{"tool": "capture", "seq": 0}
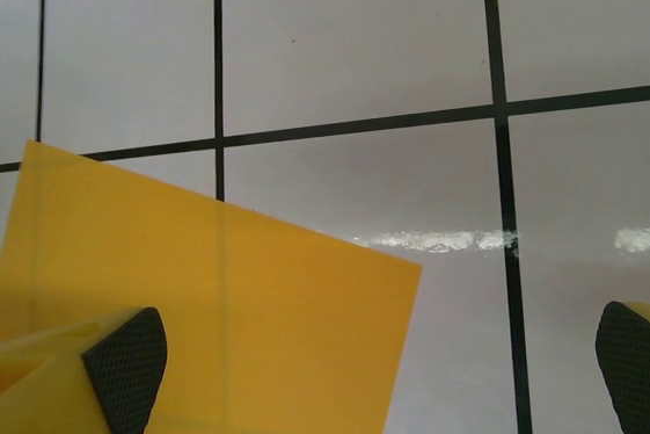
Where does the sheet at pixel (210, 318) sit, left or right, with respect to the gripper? left
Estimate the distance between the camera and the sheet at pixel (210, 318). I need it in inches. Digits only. 6.4
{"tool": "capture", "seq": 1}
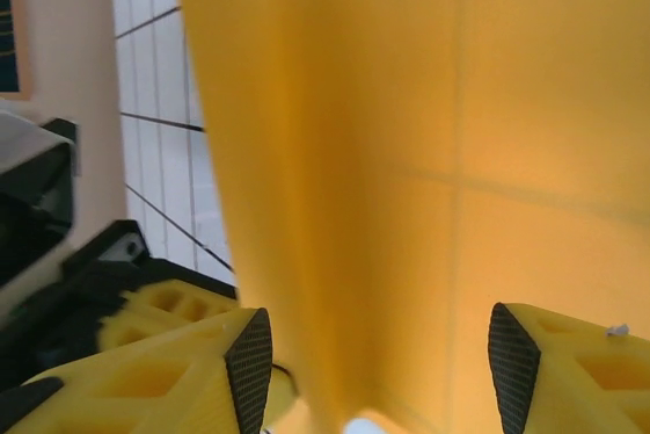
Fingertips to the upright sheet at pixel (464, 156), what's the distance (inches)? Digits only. 3.0
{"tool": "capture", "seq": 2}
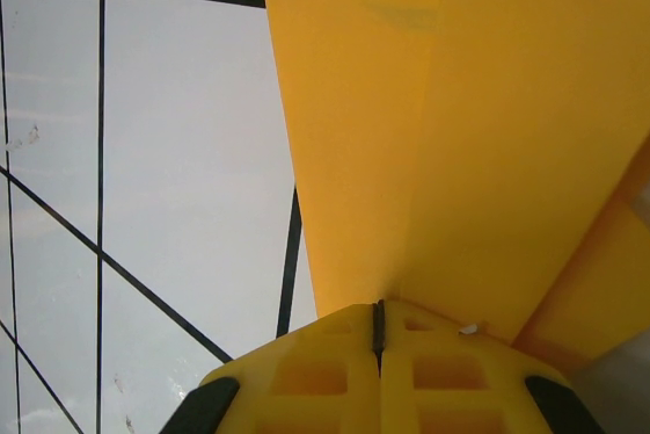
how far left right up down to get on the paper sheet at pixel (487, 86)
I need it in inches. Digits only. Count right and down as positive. [0.6, -2.0]
